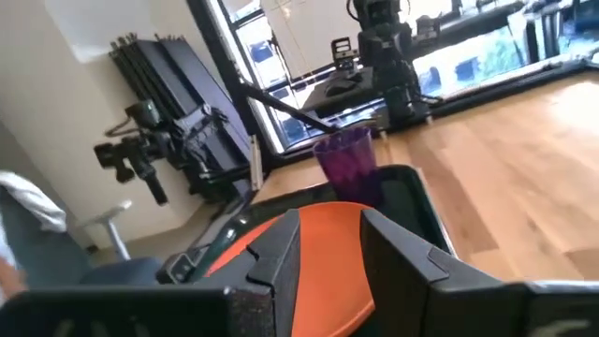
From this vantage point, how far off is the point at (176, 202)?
The camera is 2.82 m from the point at (176, 202).
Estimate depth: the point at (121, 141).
The point at (121, 141) sits about 0.73 m away.
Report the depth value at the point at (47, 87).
The point at (47, 87) sits about 2.43 m away.
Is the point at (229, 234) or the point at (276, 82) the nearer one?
I'd say the point at (229, 234).
